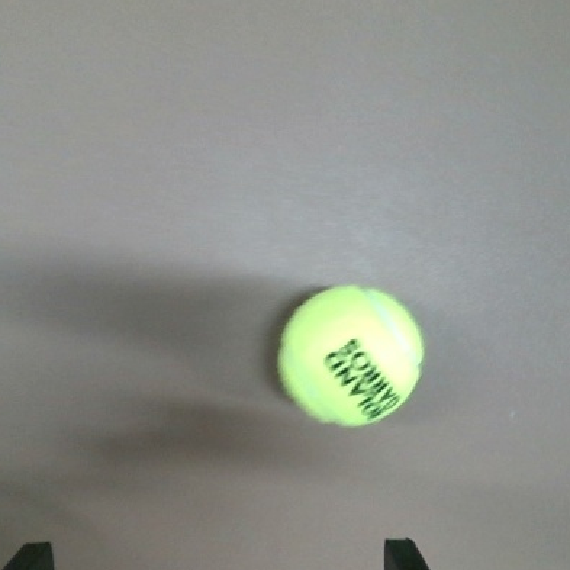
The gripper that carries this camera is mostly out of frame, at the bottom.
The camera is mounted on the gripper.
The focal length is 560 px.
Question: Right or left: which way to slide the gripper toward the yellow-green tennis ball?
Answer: right

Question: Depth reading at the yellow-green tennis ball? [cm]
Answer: 25 centimeters

